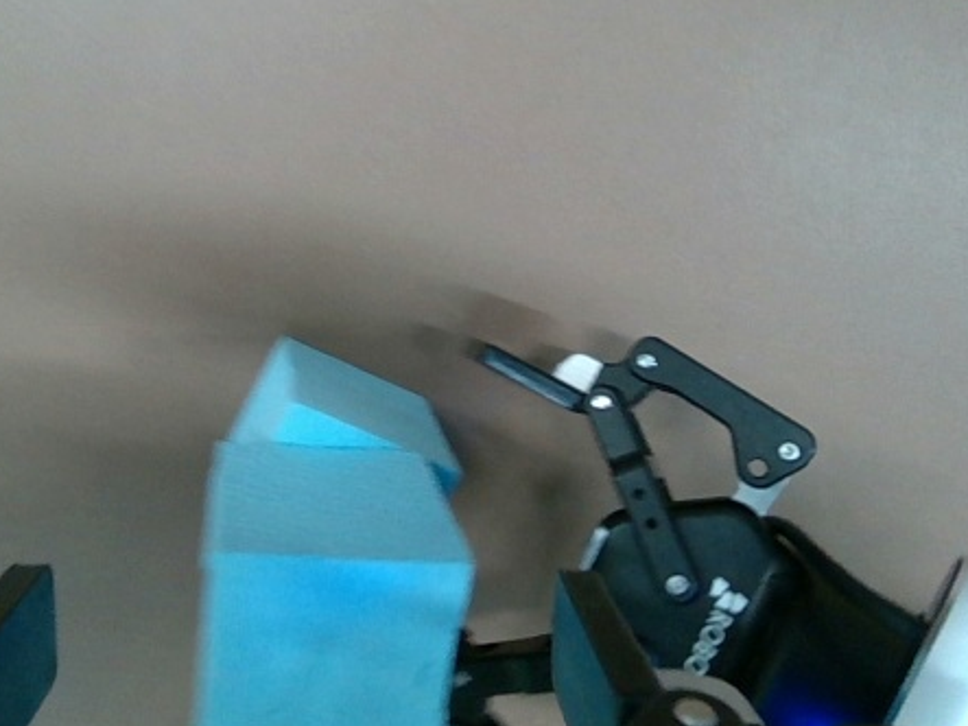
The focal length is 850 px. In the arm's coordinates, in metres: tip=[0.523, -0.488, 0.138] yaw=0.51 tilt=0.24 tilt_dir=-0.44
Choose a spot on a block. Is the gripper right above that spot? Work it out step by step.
Block: at (337, 554)
Where the gripper would land: (272, 326)
Gap right in the image ≈ 0.008 m
Gap up in the image ≈ -0.012 m
Image right, in the arm's axes = (cos(yaw), sin(yaw)) = (cos(0.51), sin(0.51)) = (0.873, 0.488)
Image up, in the arm's axes = (-sin(yaw), cos(yaw)) = (-0.488, 0.873)
Move = gap right × image right + gap up × image up = 0.008 × (0.873, 0.488) + (-0.012) × (-0.488, 0.873) = (0.013, -0.007) m
Goal = tip + move = (0.523, -0.488) + (0.013, -0.007) = (0.536, -0.495) m
Distance to move = √(0.013² + (-0.007)²) = 0.015 m
Lined up (within 0.02 m)? 0.015 < 0.02, so yes
